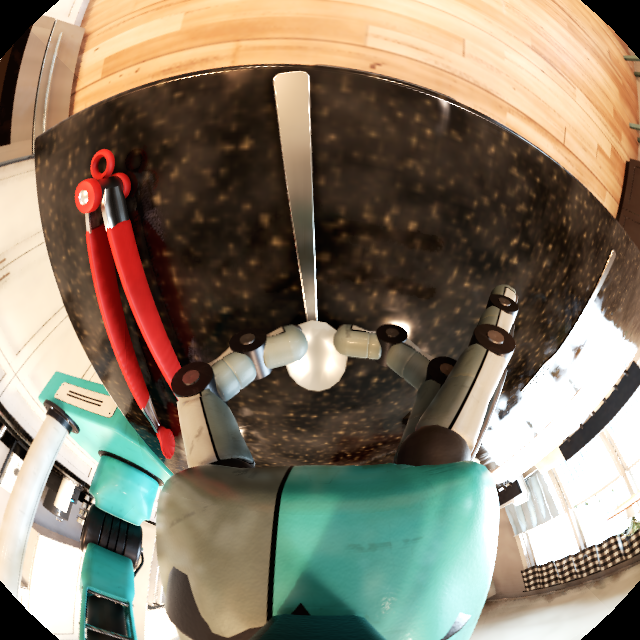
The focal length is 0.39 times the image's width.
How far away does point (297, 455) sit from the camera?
0.799 ft

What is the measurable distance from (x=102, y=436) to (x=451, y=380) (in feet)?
1.589

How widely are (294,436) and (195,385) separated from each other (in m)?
0.166

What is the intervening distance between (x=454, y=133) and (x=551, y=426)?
0.558 metres

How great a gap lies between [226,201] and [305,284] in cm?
5.8

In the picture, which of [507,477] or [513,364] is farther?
[507,477]

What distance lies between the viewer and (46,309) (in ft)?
2.292

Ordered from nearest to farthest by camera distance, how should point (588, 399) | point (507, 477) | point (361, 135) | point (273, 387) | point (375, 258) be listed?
1. point (361, 135)
2. point (375, 258)
3. point (273, 387)
4. point (588, 399)
5. point (507, 477)

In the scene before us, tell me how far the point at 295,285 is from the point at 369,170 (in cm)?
6.9

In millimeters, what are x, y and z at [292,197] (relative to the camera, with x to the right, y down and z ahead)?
(-12, -55, 101)

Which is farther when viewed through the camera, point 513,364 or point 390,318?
point 513,364

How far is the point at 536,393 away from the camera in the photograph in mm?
224

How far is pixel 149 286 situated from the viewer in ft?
0.406

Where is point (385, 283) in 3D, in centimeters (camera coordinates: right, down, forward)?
(3.6, -2.0, 13.2)

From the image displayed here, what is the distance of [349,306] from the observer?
0.139m

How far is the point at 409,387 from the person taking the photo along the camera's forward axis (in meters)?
0.184

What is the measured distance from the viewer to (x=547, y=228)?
0.110m

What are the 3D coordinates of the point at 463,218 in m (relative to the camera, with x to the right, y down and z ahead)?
(0.077, -0.054, 0.110)

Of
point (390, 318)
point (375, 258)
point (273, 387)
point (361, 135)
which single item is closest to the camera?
point (361, 135)

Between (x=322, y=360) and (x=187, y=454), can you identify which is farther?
(x=322, y=360)

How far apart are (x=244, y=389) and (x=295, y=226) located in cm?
12.5

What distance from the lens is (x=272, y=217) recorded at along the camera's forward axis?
109 mm

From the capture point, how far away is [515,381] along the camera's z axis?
0.199 m
